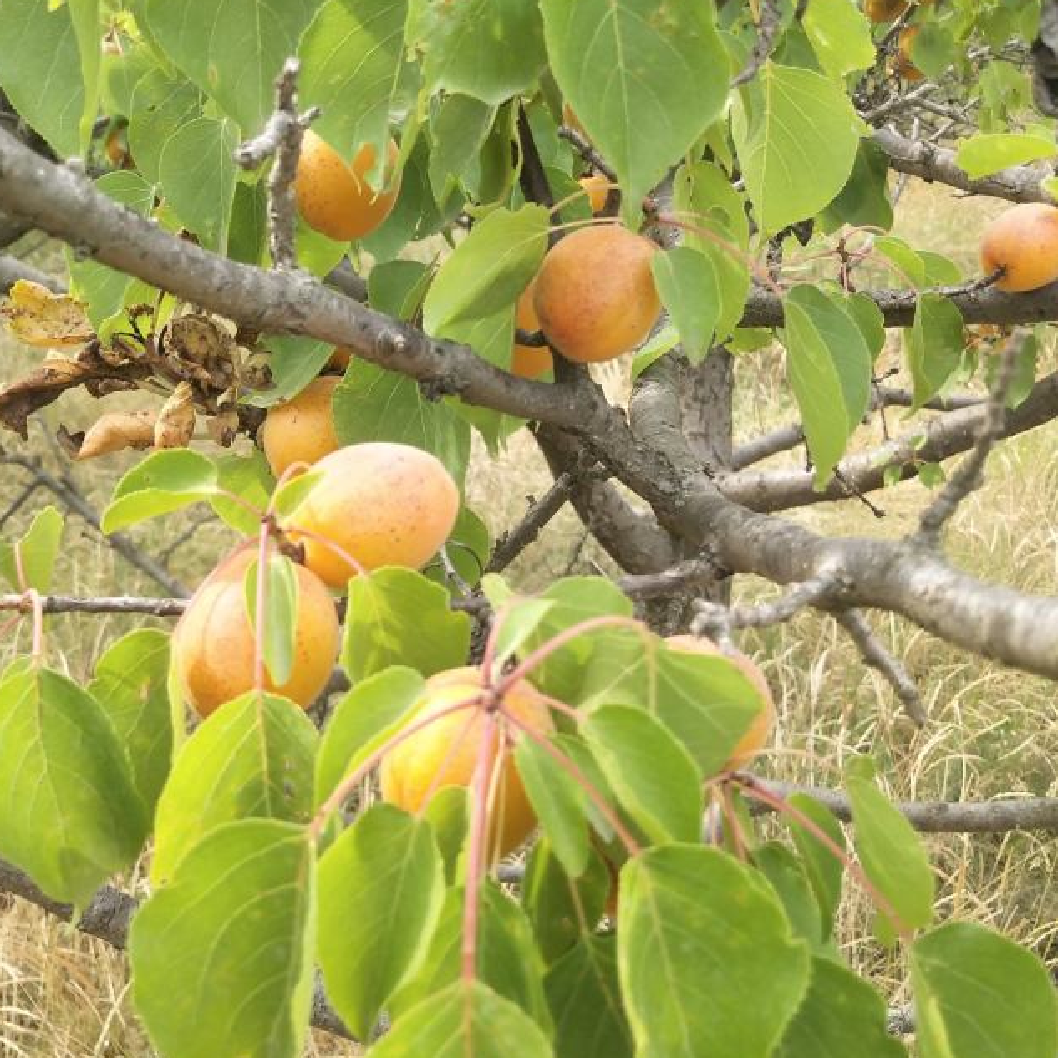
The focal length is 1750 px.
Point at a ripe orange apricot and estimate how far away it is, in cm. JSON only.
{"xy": [463, 754], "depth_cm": 39.1}
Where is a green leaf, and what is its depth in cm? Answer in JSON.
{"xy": [231, 963], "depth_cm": 36.5}
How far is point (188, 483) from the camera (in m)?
0.466
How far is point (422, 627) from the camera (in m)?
0.446
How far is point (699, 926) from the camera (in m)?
0.351
